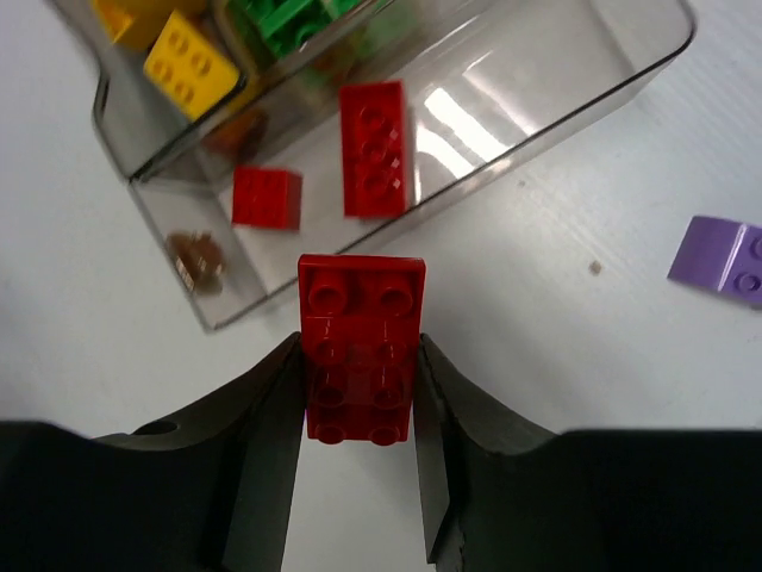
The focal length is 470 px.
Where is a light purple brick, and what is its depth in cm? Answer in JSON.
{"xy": [720, 255], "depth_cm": 20.4}
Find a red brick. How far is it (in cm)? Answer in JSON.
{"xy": [360, 346], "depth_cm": 13.2}
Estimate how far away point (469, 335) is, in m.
0.250
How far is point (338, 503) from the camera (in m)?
0.279
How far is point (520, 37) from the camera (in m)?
0.228
